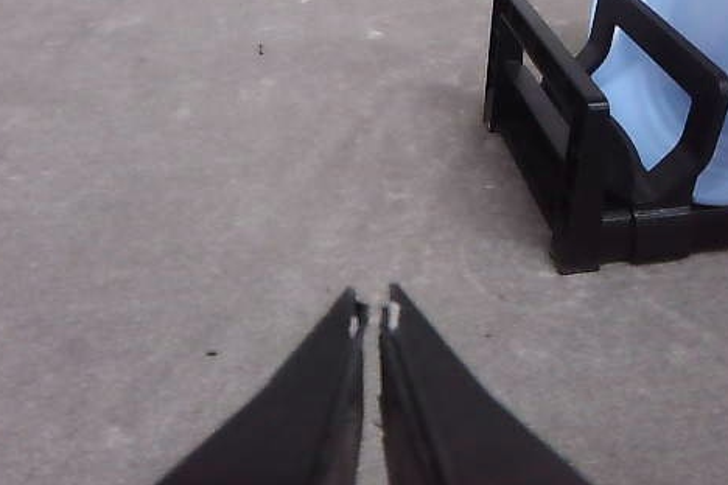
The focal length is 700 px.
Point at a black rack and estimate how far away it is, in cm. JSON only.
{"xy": [612, 210], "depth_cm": 28.4}
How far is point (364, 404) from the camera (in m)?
0.107
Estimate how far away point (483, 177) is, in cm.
34.3
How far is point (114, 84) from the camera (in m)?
0.433
